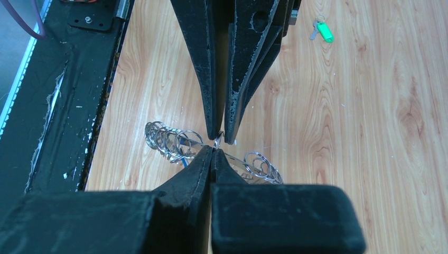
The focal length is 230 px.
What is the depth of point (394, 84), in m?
0.453
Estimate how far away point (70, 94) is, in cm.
35.4
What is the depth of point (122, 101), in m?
0.364
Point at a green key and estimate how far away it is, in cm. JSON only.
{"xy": [322, 27], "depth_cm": 46.1}
